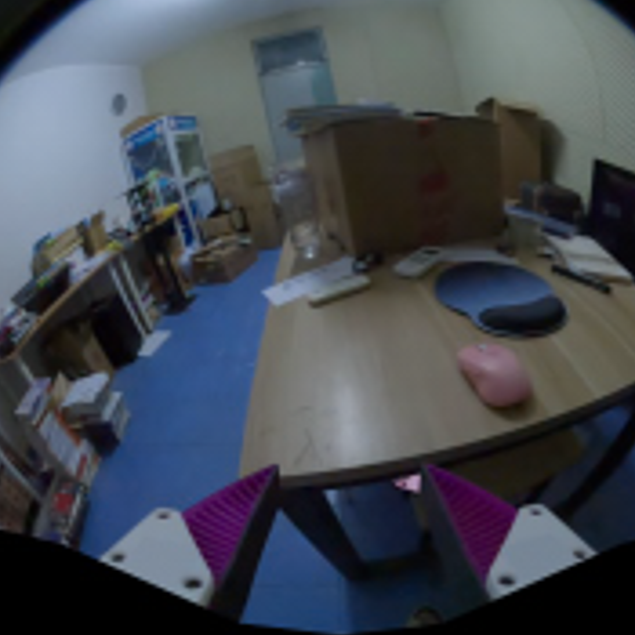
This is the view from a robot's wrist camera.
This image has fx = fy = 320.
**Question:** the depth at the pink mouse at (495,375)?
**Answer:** about 0.299m

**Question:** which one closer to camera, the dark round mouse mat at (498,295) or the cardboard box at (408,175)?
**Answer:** the dark round mouse mat

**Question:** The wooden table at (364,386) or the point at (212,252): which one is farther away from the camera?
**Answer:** the point at (212,252)

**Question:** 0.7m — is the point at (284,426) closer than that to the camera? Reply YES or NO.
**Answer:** YES

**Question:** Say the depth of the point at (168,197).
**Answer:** about 2.952m

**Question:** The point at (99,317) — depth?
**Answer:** about 1.816m

